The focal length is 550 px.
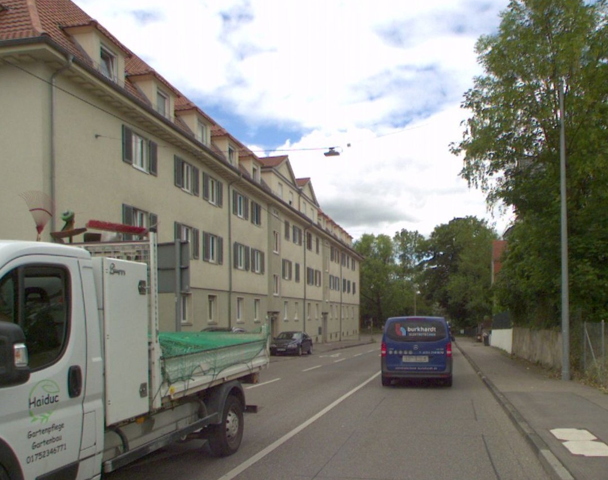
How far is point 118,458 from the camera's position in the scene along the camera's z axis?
4.27m

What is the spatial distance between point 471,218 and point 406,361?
5347cm

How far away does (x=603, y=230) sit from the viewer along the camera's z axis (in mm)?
15600

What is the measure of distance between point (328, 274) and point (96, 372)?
5066cm

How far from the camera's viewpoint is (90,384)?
4.03 metres

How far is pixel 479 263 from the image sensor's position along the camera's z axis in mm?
60670

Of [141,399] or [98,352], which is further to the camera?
[141,399]

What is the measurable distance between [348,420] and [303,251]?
120 ft

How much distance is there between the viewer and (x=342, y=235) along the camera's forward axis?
6640 centimetres

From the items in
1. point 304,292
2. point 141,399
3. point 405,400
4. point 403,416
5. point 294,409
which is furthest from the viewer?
point 304,292

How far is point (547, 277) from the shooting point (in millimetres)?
16954

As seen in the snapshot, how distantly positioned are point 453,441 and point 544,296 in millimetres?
14940

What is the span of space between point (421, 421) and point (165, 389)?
4907mm

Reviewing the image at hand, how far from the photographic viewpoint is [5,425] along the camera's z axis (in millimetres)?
3247

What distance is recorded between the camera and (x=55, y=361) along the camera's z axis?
146 inches

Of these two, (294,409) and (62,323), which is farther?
(294,409)

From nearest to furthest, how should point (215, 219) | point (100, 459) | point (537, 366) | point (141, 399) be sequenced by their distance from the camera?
1. point (100, 459)
2. point (141, 399)
3. point (537, 366)
4. point (215, 219)

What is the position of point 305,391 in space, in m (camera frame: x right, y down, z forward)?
(0.07, 3.62, 12.94)

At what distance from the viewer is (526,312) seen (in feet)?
72.1

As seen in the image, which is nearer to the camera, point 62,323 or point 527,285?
point 62,323

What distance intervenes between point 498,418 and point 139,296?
6.50 meters

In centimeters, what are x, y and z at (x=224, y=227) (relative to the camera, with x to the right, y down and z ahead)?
(-407, -58, 2959)

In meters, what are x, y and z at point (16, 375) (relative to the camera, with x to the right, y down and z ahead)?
(-1.65, 0.77, 3.19)
